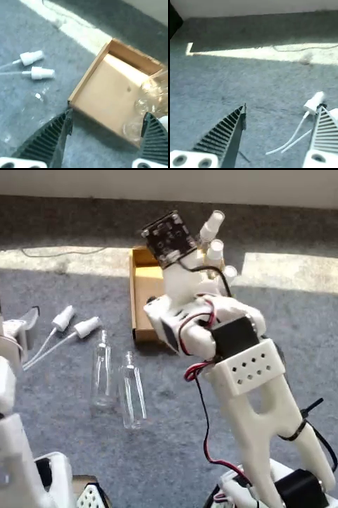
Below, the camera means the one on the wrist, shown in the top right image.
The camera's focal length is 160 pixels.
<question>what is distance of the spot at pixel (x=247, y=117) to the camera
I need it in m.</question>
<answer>0.30 m.</answer>
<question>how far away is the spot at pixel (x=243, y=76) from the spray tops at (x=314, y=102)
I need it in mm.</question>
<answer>164 mm.</answer>
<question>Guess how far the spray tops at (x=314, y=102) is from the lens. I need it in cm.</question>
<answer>27 cm.</answer>
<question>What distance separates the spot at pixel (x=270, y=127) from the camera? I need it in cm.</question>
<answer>28 cm.</answer>
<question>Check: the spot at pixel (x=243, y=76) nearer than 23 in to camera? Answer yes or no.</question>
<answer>Yes.</answer>
